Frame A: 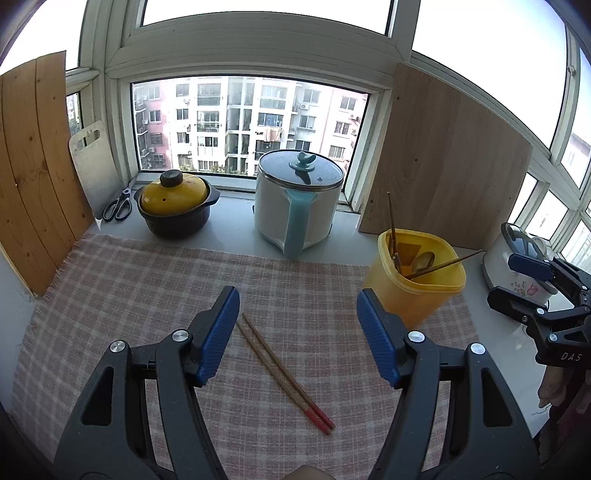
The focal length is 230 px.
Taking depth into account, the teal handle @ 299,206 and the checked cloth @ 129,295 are 33.4 cm apart.
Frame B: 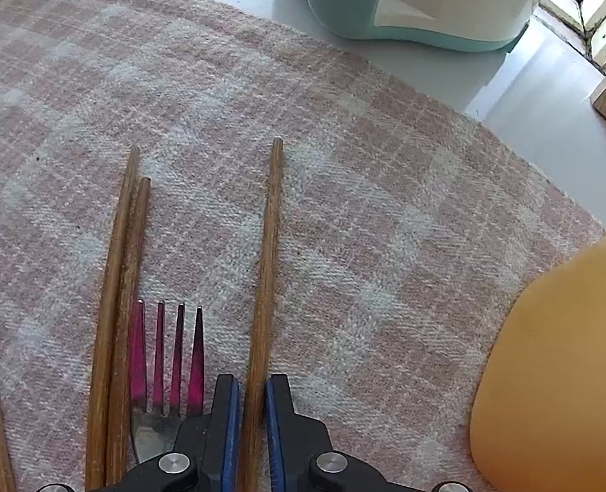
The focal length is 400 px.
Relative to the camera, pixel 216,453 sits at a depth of 7.7 cm.
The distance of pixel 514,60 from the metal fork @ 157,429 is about 28.8 cm.
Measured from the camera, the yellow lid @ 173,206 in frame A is 37.9 cm away.
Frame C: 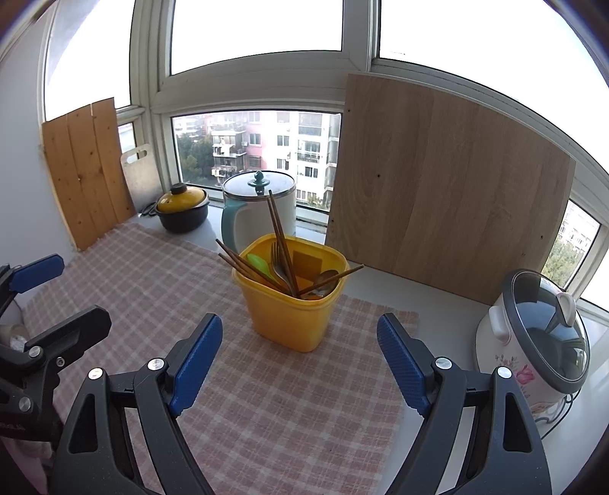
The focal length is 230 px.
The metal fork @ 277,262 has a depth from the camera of 36.6 cm.
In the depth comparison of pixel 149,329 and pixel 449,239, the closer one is pixel 149,329.
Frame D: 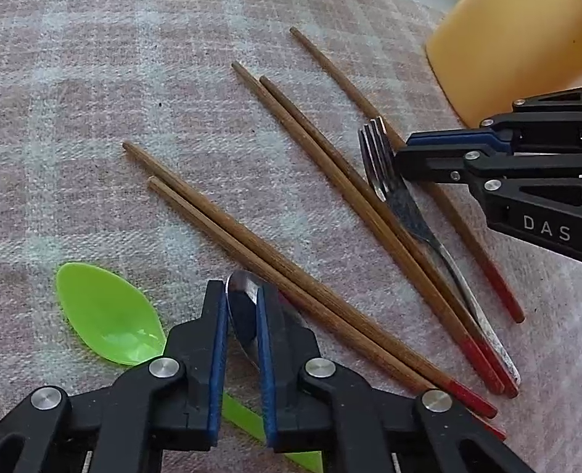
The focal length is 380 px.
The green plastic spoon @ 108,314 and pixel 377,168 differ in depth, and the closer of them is the green plastic spoon @ 108,314.
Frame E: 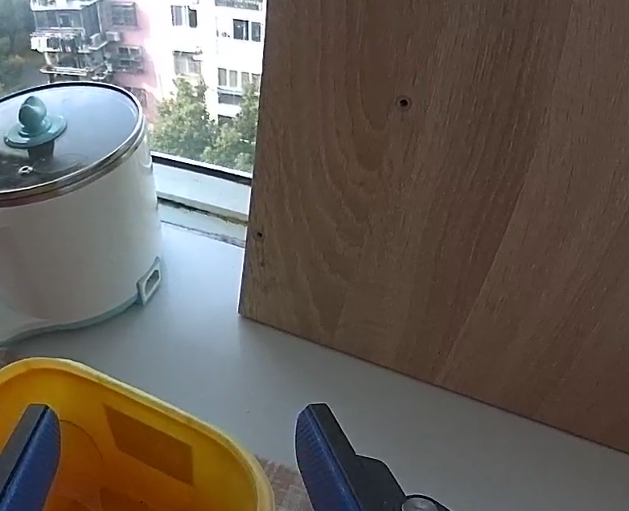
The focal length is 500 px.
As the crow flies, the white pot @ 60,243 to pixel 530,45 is 32.2 cm.
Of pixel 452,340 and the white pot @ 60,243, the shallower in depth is the white pot @ 60,243.
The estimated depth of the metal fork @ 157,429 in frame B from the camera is 11.1 cm.
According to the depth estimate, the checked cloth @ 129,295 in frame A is 30.7 cm from the camera.
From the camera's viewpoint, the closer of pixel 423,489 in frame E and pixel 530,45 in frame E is pixel 530,45 in frame E.
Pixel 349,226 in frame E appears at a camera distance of 33.6 cm.
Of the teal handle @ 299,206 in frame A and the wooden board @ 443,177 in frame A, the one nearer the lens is the teal handle.
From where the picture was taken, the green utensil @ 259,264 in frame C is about 33.7 cm away.
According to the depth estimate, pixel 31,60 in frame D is 12.3 cm from the camera.
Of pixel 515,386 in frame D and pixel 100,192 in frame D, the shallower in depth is pixel 100,192 in frame D.
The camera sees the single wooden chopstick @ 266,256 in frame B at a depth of 13.7 cm.
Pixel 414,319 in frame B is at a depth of 13.9 cm.
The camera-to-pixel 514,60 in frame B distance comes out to 21.8 cm.
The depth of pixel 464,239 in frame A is 55.8 cm.
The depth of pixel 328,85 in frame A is 44.1 cm.
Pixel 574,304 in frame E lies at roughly 31.2 cm from the camera.
